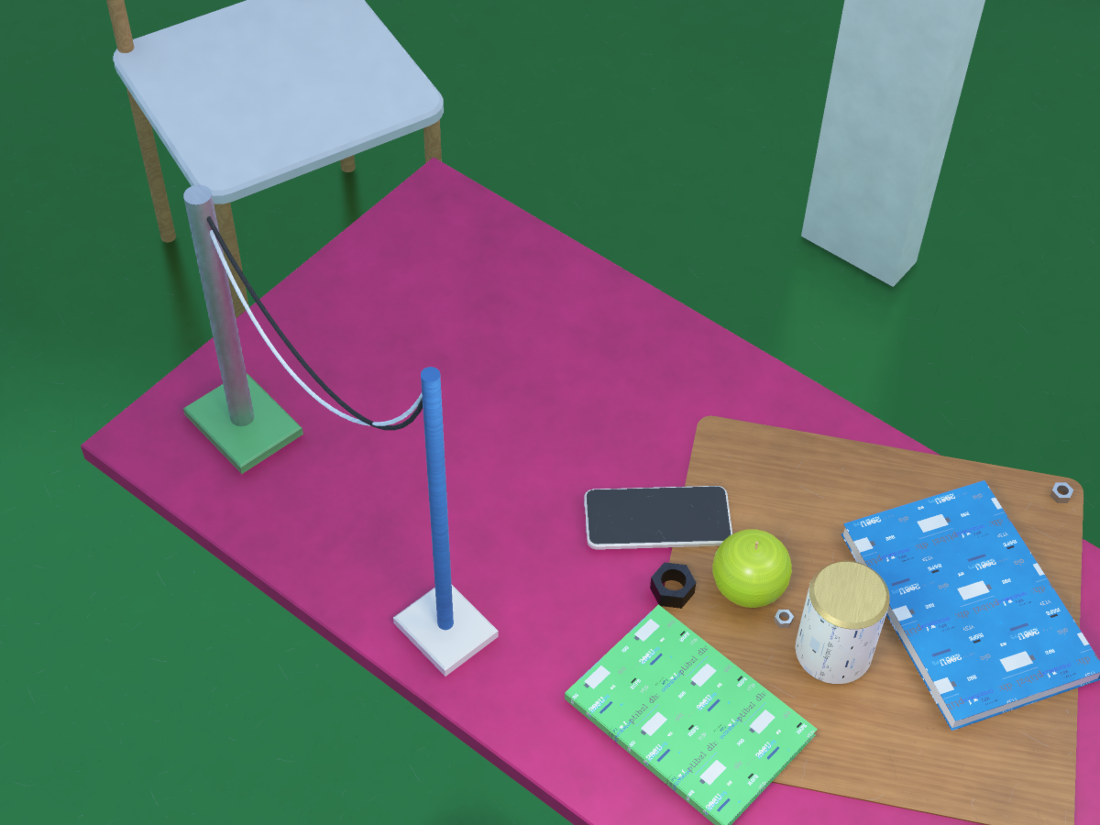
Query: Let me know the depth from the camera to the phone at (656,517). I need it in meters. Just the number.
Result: 1.78
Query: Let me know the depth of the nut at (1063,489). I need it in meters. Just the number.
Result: 1.81
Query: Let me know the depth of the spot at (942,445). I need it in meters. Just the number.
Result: 3.04
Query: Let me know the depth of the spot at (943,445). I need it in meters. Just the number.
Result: 3.04
